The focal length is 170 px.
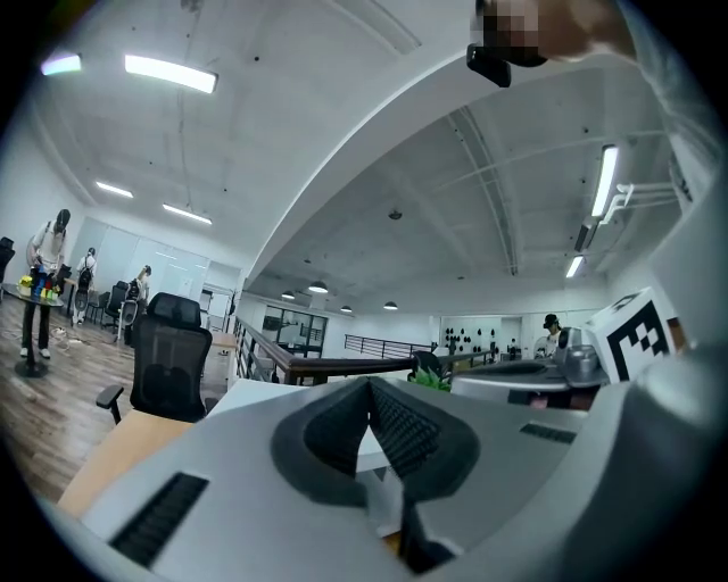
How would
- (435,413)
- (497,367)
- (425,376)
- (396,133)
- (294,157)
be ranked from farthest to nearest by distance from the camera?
(294,157), (396,133), (425,376), (497,367), (435,413)

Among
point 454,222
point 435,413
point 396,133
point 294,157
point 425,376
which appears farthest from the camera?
point 454,222

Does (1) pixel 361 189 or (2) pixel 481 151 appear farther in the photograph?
(1) pixel 361 189

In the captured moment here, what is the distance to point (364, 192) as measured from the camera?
2.55m

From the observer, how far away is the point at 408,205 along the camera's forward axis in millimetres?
2689

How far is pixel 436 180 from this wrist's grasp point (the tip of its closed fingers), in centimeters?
284.0

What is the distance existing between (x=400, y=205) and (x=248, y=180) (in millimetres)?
2837

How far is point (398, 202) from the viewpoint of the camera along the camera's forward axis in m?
2.67

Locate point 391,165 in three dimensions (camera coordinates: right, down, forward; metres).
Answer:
(0.395, -1.736, 2.042)

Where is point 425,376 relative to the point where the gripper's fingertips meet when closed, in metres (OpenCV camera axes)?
(0.227, 0.270, 0.473)

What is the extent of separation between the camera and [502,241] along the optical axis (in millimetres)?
3015

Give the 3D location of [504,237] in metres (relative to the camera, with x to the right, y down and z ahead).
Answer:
(2.910, -1.113, 2.864)

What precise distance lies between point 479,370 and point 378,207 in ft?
10.20

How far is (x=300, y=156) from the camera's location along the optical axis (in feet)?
6.88

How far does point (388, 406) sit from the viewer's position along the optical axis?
0.08m

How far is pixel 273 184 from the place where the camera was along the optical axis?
264.5cm

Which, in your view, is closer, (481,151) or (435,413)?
(435,413)

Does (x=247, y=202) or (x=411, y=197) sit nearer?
(x=411, y=197)

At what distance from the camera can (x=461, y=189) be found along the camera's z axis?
2172mm

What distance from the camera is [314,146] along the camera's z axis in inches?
76.13

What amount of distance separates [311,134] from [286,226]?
1.40m

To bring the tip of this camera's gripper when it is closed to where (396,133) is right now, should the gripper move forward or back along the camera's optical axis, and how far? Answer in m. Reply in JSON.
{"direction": "forward", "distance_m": 0.575}

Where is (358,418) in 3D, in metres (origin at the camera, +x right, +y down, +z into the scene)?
(-0.003, 0.076, 0.088)

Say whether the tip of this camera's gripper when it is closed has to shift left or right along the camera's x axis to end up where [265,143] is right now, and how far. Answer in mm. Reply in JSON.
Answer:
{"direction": "left", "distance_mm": 1447}

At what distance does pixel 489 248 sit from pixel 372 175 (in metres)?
3.06

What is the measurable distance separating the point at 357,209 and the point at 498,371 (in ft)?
10.46

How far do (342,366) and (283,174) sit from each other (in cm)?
312.5
